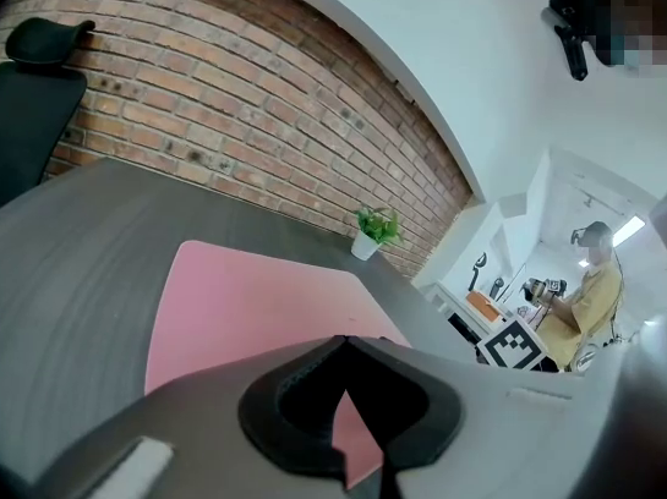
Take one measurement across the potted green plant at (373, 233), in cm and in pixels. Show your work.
Physical span ≈ 15.6 cm
Endpoints: (358, 233), (399, 235)
Apparent span = √((399 − 358)² + (235 − 233)²) = 41 px
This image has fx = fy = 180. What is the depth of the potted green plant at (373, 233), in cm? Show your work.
Depth = focal length × physical span / apparent span = 180 × 15.6 / 41 = 68.5 cm
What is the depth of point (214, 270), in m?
0.267
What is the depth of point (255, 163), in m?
0.544
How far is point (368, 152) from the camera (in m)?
0.700
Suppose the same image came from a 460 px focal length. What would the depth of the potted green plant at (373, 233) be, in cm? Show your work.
Depth = focal length × physical span / apparent span = 460 × 15.6 / 41 = 175.0 cm
